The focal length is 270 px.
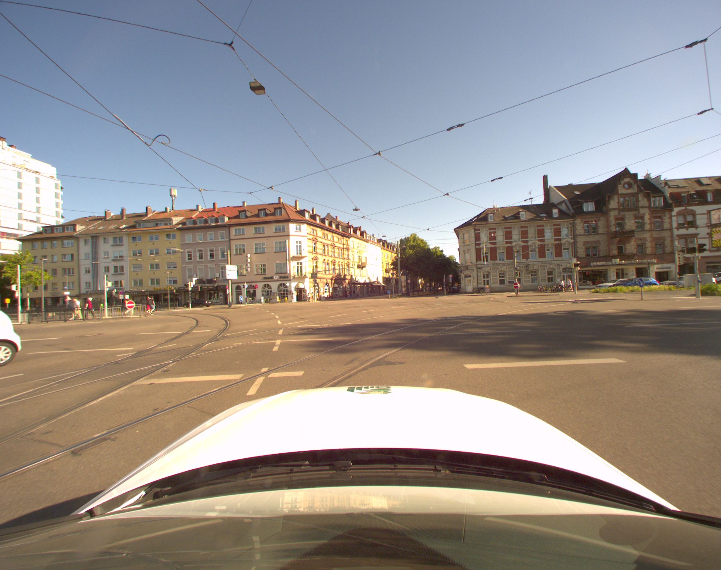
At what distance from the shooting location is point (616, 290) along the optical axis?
82.5 ft

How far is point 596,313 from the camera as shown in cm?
1143

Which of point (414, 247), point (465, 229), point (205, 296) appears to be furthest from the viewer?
point (414, 247)

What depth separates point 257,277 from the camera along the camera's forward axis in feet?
159

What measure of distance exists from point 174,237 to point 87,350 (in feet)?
168

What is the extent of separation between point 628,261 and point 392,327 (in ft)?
160

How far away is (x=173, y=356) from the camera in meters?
6.85

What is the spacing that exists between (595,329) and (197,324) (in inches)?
679

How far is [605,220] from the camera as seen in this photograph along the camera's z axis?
4221 cm

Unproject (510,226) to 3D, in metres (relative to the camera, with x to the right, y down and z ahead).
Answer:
(23.50, -9.10, 43.72)

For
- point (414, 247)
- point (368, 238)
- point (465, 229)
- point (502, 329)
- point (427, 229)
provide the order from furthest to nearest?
point (368, 238), point (414, 247), point (465, 229), point (427, 229), point (502, 329)

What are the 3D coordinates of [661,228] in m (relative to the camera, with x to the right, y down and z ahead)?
(45.50, -8.32, 41.55)

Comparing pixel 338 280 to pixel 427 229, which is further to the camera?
pixel 338 280

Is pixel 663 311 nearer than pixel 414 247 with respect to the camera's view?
Yes

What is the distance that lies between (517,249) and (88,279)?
78620 millimetres

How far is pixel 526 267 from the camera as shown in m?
43.4

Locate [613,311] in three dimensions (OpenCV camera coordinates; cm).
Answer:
(1072, 120, 1166)

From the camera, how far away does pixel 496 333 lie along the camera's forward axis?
796 centimetres

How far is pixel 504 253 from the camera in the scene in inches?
1734

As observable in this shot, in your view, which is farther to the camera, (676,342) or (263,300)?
(263,300)

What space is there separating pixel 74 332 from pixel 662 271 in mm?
67294

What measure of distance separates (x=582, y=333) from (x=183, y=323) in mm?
17884

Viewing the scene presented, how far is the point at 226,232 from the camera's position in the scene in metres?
49.2
